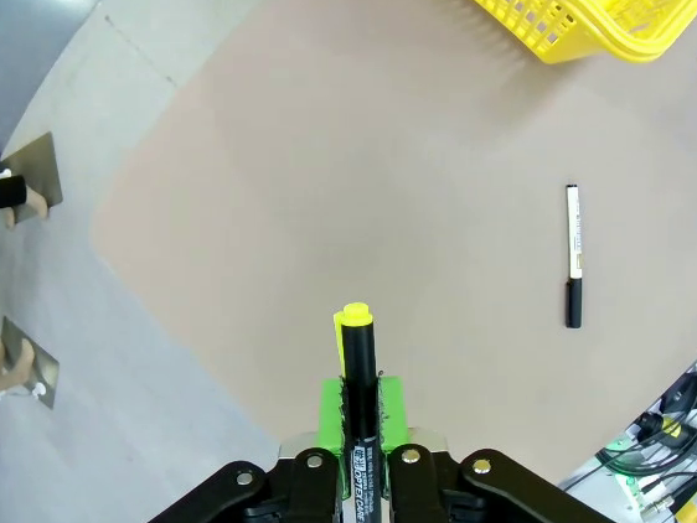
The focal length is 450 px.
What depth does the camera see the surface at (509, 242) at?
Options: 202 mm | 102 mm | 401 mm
401 mm
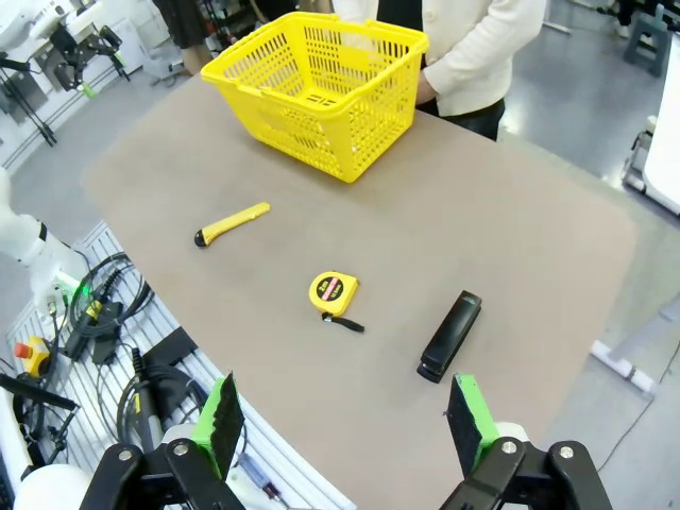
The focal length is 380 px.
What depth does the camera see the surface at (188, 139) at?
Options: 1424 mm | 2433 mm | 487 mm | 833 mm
833 mm
